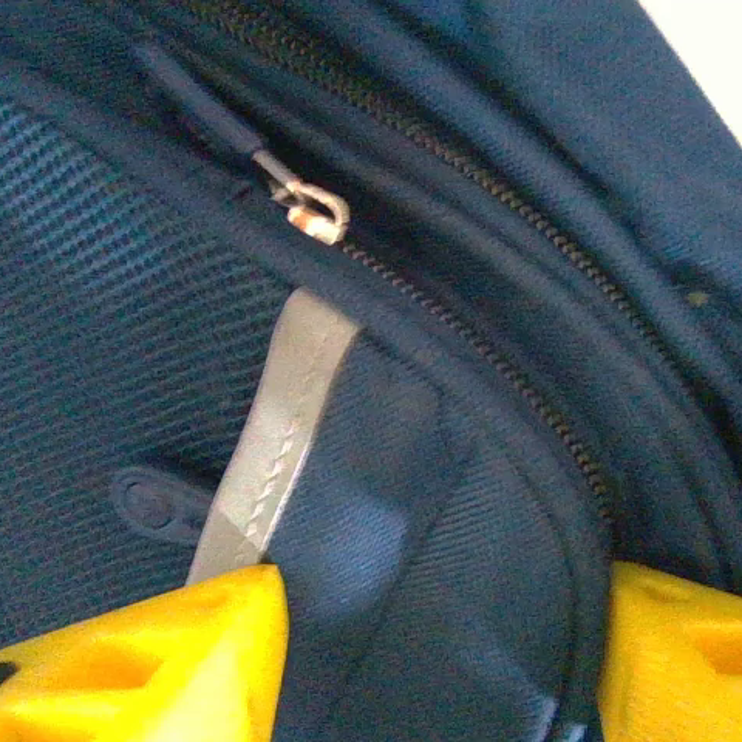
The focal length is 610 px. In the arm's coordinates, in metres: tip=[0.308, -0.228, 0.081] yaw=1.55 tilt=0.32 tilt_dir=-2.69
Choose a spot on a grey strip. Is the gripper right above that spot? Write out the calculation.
Grey strip: at (282, 441)
Where the gripper would land: (434, 596)
Gap right in the image ≈ -0.020 m
Gap up in the image ≈ 0.026 m
Image right, in the arm's axes = (cos(yaw), sin(yaw)) = (cos(1.55), sin(1.55)) = (0.021, 1.000)
Image up, in the arm's axes = (-sin(yaw), cos(yaw)) = (-1.000, 0.021)
Move = gap right * image right + gap up * image up = -0.020 * (0.021, 1.000) + 0.026 * (-1.000, 0.021) = (-0.026, -0.019) m
Target = tip + move = (0.308, -0.228) + (-0.026, -0.019) = (0.282, -0.247) m
Distance to move = sqrt((-0.026)^2 + (-0.019)^2) = 0.032 m
Lined up (within 0.02 m)? 0.032 >= 0.02, so no
